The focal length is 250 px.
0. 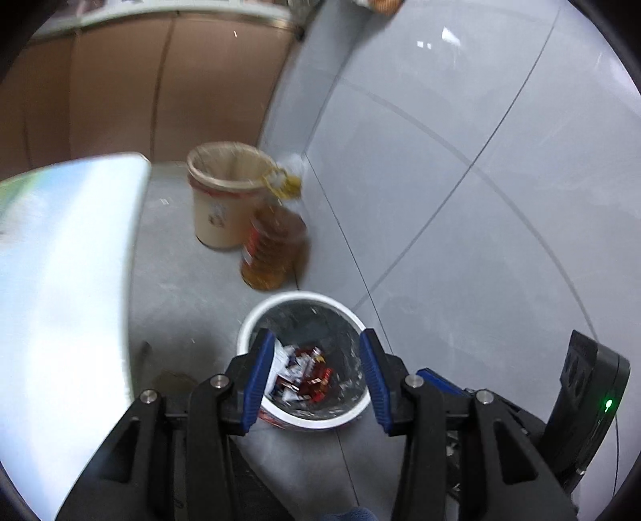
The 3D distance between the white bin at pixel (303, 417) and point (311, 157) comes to 73 cm.
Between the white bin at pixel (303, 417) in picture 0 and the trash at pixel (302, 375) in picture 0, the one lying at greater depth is the trash.
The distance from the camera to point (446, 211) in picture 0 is 31 cm.
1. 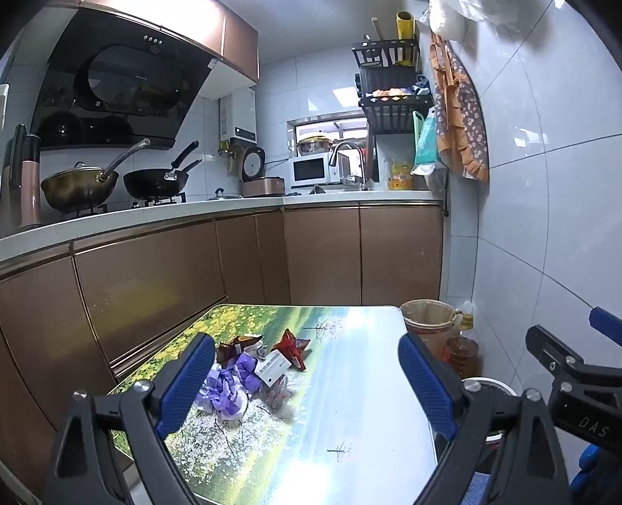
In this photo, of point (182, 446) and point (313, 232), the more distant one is point (313, 232).
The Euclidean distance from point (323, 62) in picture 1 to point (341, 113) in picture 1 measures 54 cm.
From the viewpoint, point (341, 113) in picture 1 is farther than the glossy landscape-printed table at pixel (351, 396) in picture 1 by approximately 140 cm.
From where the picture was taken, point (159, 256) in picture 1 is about 64 cm away.
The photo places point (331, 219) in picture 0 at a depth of 62 cm.
